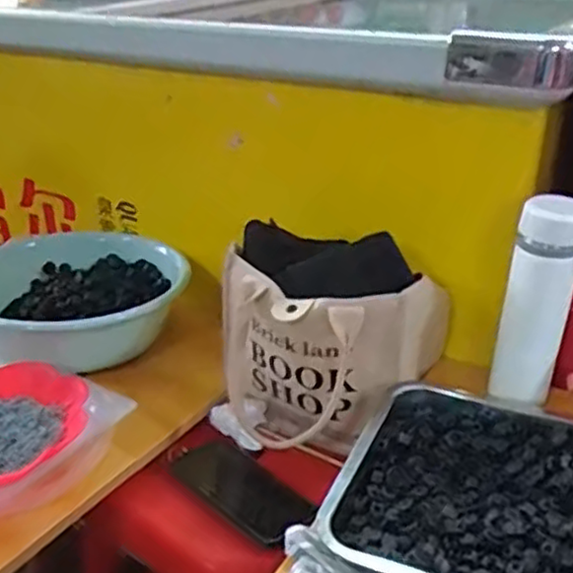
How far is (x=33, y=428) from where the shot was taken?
2.402 ft

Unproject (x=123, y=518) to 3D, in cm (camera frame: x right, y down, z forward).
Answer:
(-17.3, 24.6, 73.8)

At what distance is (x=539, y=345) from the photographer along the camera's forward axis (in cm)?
73.8

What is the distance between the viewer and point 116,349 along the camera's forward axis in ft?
2.859

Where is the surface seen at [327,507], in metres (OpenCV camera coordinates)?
(0.033, 0.176, 0.565)

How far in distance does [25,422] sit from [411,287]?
16.66 inches

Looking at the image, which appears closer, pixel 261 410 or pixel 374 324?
pixel 374 324

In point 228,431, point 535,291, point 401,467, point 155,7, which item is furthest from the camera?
point 155,7

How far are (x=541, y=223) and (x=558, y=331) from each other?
0.118m

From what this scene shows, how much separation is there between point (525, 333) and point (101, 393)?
0.454 m

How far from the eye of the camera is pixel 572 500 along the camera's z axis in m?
0.598

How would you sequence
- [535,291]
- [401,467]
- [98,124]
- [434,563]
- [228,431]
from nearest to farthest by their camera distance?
[434,563] < [401,467] < [535,291] < [228,431] < [98,124]

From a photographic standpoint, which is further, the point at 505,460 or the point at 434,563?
the point at 505,460

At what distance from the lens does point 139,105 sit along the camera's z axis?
4.779ft

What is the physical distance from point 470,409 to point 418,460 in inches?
3.93

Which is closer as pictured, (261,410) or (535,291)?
(535,291)

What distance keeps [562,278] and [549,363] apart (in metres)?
0.093

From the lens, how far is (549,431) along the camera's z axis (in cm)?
67.7

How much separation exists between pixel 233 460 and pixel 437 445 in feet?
0.890

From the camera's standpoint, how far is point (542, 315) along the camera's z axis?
0.726 m

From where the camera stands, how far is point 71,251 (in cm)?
100.9

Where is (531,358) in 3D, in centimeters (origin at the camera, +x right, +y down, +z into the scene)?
(24.8, 7.4, 74.5)

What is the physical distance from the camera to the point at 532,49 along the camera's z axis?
2.230 feet
